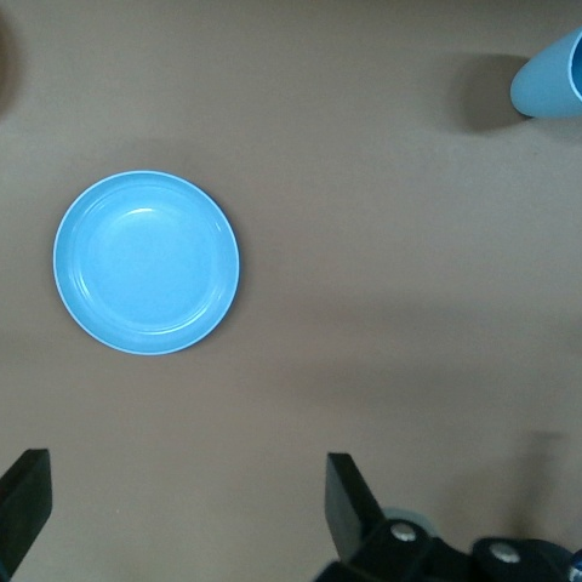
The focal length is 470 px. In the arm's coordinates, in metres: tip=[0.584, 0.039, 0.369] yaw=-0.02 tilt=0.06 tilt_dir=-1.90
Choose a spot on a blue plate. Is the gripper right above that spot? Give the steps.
Blue plate: pixel (146, 255)
Spot straight below the gripper: (216, 291)
Gap right in the picture ≈ -0.077 m
Gap up in the picture ≈ 0.039 m
Picture right, in the arm's axes = (cos(yaw), sin(yaw)) = (cos(-0.02), sin(-0.02)) = (1.000, -0.020)
Picture up, in the arm's axes = (-sin(yaw), cos(yaw)) = (0.020, 1.000)
Move = gap right × picture right + gap up × picture up = -0.077 × (1.000, -0.020) + 0.039 × (0.020, 1.000) = (-0.076, 0.041) m
New position = tip + move = (0.584, 0.039) + (-0.076, 0.041) = (0.508, 0.080) m
Distance to move = √((-0.076)² + 0.041²) = 0.086 m
Lined up (within 0.02 m)? 0.086 ≥ 0.02, so no
